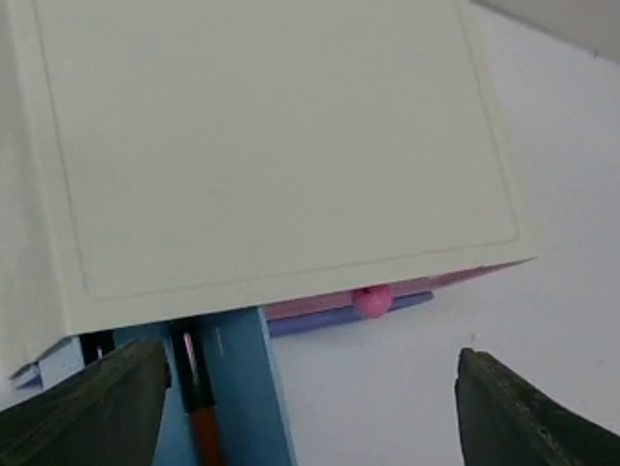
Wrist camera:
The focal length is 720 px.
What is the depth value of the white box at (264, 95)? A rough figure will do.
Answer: Around 302 mm.
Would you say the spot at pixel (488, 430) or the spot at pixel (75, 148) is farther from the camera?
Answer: The spot at pixel (75, 148) is the more distant one.
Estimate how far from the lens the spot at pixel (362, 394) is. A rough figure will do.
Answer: Maybe 471 mm.
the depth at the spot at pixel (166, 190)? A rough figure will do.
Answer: 269 mm.
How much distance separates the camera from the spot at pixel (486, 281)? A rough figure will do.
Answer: It's roughly 555 mm from the lens.
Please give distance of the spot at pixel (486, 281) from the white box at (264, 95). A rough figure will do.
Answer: It's about 312 mm.
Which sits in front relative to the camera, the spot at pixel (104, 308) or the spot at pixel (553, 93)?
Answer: The spot at pixel (104, 308) is the nearer one.
